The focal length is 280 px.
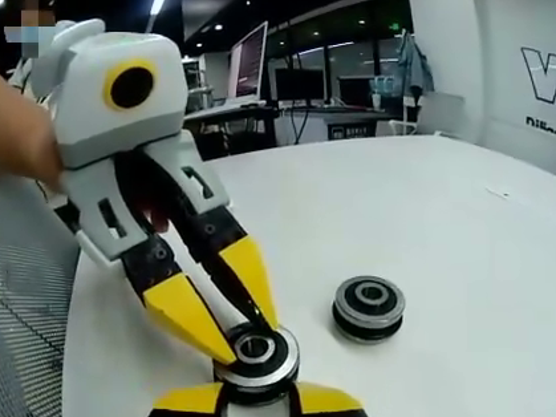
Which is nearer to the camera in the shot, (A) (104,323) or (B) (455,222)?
(A) (104,323)

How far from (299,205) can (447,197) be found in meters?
0.221

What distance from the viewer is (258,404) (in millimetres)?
105

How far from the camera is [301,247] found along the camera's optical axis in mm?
243

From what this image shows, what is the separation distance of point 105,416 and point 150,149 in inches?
5.74

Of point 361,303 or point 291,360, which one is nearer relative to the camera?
point 291,360

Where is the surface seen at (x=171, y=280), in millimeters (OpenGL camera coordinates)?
(-46, -31, -113)

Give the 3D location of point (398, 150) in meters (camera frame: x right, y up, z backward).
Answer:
(0.306, 0.154, -0.660)

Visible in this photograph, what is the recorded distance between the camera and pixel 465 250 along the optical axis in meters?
0.223

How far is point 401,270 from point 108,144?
0.212m

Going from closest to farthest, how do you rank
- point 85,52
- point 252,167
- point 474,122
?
point 85,52 → point 252,167 → point 474,122

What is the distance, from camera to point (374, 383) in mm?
114

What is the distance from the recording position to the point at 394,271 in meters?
0.202

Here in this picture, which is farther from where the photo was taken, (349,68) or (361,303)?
(349,68)

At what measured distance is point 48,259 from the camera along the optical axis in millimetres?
207

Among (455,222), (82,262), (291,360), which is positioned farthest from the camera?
(455,222)

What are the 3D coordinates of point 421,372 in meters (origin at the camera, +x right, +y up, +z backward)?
(0.078, -0.081, -0.115)

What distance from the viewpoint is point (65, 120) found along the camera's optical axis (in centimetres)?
8.7

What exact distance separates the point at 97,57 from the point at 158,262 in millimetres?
94

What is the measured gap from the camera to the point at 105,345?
138 millimetres

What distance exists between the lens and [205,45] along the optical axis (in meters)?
4.366

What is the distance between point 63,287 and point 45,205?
12.5cm

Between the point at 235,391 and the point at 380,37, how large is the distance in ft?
13.583
